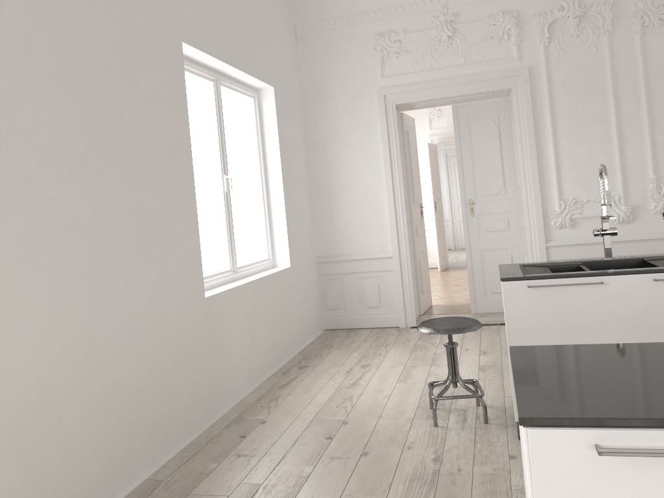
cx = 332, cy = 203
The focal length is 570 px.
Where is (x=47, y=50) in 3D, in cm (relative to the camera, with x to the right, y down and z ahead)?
(-134, -72, 270)

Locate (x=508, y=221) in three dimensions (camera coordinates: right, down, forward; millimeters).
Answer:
(1984, 206, 6461)

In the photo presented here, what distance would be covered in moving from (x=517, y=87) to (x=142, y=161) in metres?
4.02

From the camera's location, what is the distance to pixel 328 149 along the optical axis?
21.1 feet

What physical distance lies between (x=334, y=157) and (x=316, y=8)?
1662 mm

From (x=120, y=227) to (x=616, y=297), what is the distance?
8.70 ft

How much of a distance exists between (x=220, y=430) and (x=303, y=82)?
401 cm

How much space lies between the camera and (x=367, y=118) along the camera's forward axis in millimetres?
6300

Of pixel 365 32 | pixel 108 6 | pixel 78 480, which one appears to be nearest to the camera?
pixel 78 480

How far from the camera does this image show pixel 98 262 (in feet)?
9.55

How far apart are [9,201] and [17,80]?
543 millimetres

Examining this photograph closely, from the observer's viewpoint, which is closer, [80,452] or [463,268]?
[80,452]

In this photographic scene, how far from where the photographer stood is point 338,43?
6369 mm

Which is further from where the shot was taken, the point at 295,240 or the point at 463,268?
the point at 463,268

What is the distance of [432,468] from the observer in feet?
9.47

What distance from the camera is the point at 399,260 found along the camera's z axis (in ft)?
20.3

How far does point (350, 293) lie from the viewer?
6367 millimetres

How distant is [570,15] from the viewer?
5.67 m

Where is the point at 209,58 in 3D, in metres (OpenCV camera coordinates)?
(-0.95, -1.12, 4.41)

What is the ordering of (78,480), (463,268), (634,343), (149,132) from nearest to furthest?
(634,343) → (78,480) → (149,132) → (463,268)

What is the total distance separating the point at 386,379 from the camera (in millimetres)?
4413

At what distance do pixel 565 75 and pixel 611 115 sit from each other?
0.60 m

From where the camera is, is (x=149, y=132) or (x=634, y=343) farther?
(x=149, y=132)
